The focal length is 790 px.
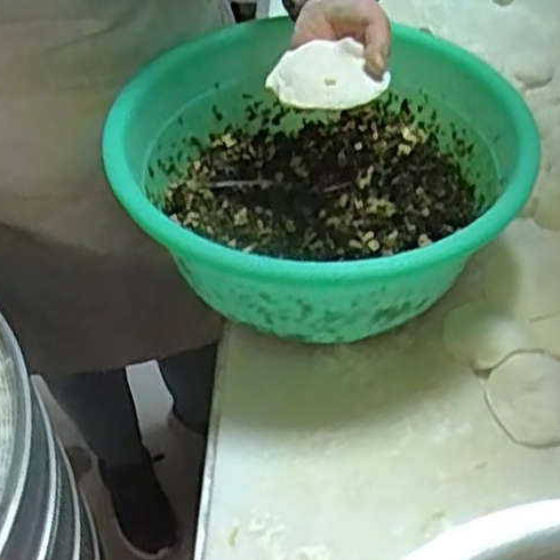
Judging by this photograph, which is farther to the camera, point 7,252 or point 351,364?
point 7,252

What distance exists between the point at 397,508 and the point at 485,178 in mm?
322

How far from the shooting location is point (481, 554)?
1.520 ft

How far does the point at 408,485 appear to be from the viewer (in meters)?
0.619

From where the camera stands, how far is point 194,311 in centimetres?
103.3

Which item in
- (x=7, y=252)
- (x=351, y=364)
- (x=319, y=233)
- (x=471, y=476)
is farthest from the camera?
(x=7, y=252)

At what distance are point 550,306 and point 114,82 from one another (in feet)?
1.486

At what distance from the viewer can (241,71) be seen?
31.92 inches

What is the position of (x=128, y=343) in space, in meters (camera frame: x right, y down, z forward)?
(-0.198, 0.083, 1.055)

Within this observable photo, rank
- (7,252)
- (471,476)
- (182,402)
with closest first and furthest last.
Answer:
(471,476) → (7,252) → (182,402)

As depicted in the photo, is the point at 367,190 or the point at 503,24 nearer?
the point at 367,190

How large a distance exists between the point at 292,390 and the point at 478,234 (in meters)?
0.212

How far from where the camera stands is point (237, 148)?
33.02 inches

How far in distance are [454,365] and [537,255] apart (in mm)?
154

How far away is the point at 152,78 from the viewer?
2.487 feet

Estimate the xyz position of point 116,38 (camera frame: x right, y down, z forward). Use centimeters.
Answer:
(-14.6, -21.6, 71.4)

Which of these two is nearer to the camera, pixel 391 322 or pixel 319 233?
pixel 391 322

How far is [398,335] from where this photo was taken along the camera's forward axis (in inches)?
28.31

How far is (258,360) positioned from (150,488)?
78.7 cm

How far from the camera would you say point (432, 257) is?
23.12 inches

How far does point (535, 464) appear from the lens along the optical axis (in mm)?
622

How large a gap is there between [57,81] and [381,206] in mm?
331

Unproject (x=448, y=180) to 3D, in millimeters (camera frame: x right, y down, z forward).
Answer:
(169, -101, 784)
